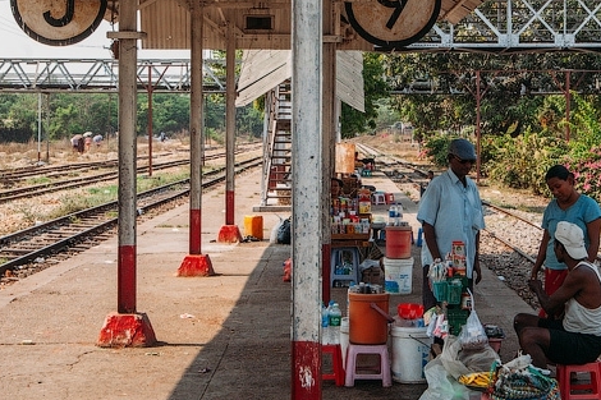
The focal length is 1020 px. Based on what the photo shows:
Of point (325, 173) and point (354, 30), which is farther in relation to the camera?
point (325, 173)

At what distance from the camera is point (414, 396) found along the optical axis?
7.28 m

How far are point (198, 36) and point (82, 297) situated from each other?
124 inches

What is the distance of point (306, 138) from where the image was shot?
479 centimetres

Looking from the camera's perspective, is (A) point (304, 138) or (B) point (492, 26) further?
(B) point (492, 26)

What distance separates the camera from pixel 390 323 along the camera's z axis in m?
7.71

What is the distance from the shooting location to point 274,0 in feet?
46.7

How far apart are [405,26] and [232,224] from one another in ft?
28.3

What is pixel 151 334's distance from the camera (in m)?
8.97

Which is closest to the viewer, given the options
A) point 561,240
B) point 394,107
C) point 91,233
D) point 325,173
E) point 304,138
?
point 304,138

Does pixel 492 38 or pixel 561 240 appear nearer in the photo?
pixel 561 240

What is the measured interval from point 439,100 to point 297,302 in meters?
49.2

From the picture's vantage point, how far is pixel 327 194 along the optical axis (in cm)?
1053

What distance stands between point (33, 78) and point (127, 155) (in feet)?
185

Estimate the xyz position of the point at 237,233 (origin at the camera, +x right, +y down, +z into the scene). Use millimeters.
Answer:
(-1022, 535, 16789)

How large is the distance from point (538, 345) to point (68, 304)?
5.81 meters

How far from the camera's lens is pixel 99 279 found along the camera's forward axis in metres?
12.8

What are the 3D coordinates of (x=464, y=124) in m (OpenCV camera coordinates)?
(8.19, -3.75, 50.53)

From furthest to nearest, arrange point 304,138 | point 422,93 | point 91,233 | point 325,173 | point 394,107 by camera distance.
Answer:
point 394,107, point 422,93, point 91,233, point 325,173, point 304,138

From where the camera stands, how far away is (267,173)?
25.6m

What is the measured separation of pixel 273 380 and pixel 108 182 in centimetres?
3168

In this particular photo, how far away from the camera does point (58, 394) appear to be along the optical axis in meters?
7.39

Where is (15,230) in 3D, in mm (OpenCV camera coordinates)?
(-5481, 579, 20172)
